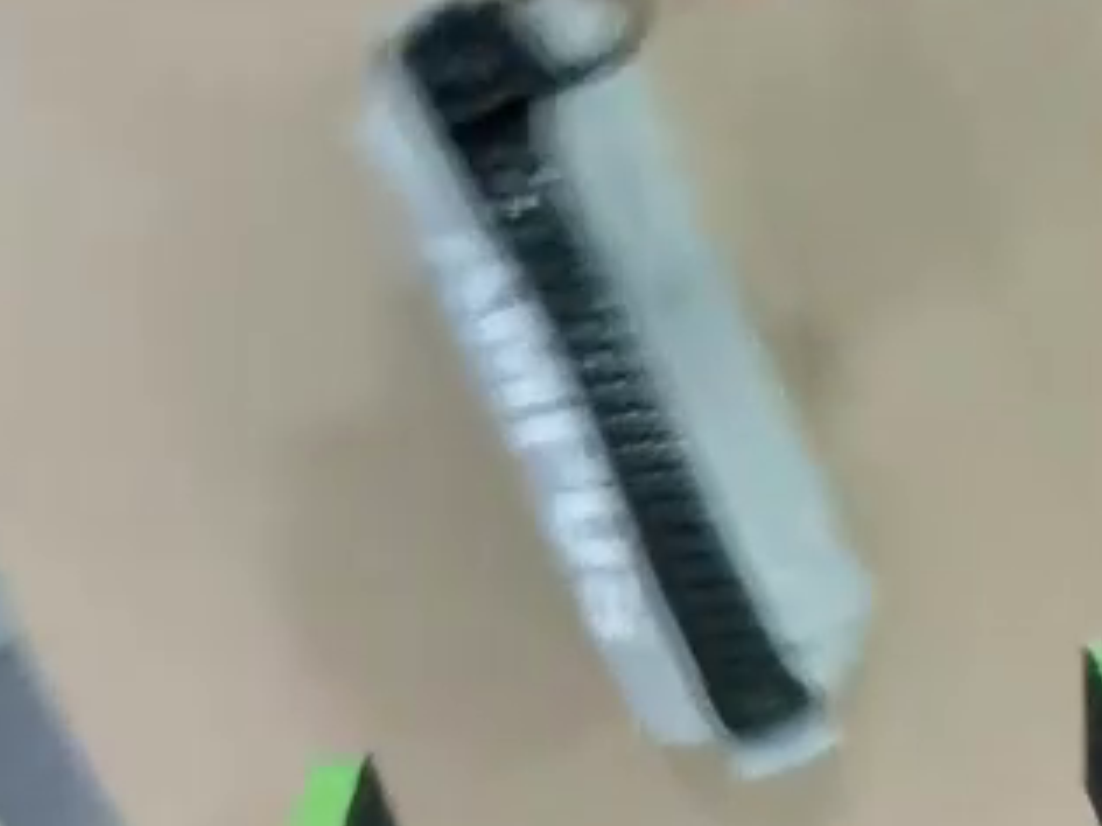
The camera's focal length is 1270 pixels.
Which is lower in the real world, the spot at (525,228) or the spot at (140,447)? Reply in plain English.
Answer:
It's the spot at (140,447).
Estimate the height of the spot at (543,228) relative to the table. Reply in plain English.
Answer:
It's 0.092 m up.
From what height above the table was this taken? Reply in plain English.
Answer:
It's 0.381 m up.
